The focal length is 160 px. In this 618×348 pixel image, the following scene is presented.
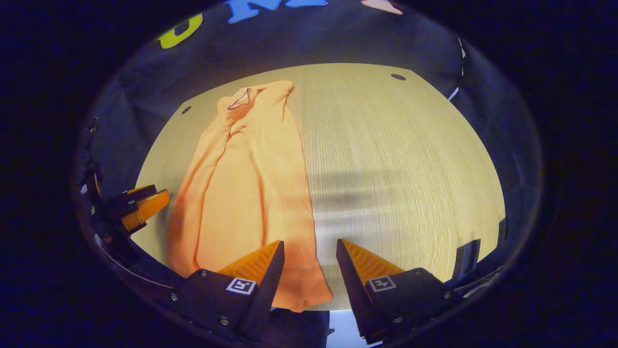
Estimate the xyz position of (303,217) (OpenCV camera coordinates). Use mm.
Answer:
(-7, 51, 171)

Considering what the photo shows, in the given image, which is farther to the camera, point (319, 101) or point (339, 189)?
point (319, 101)

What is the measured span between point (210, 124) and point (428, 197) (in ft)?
1.600

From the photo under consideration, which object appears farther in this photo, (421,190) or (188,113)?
(188,113)

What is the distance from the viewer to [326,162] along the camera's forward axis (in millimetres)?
206

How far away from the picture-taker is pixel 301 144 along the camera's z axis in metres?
0.226

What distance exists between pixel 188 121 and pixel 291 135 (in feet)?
1.466

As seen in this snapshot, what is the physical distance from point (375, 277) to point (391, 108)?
0.319m

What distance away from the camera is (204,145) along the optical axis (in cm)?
23.9

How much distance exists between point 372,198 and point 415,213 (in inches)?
2.43

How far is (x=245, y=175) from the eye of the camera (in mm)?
205

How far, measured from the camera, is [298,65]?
473mm

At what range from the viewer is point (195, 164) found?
0.221m

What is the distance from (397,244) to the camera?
140mm

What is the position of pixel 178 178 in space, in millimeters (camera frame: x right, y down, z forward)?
(-272, 1, 237)

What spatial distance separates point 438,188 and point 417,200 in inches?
1.87

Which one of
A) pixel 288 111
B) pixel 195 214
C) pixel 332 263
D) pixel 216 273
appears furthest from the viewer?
pixel 288 111

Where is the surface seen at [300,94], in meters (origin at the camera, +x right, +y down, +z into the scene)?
(-0.022, -0.221, 0.316)

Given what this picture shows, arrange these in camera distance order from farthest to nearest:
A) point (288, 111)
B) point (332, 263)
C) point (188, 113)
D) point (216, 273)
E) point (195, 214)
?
point (188, 113)
point (288, 111)
point (195, 214)
point (332, 263)
point (216, 273)

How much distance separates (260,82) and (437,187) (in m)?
0.606

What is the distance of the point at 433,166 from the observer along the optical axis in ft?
0.588

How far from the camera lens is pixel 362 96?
0.286 metres
